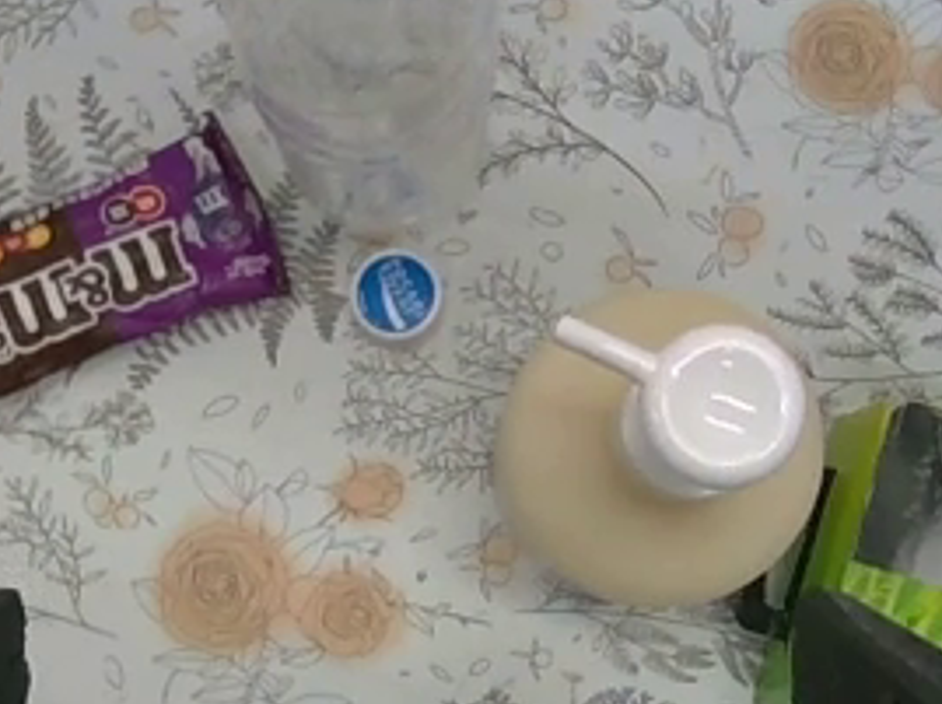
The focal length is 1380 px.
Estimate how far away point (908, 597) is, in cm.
37.7
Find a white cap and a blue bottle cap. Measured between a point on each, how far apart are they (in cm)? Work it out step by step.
White cap: pixel (716, 404), depth ≈ 25.0 cm
Blue bottle cap: pixel (397, 288), depth ≈ 42.9 cm
Offset in the image plane ≈ 7.3 cm
Depth offset = 42.9 − 25.0 = 17.9 cm
Straight-line distance = √(offset in the image plane² + depth offset²) = √(7.3² + 17.9²) = 19.3 cm
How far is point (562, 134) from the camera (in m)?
0.45
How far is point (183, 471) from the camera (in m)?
0.44
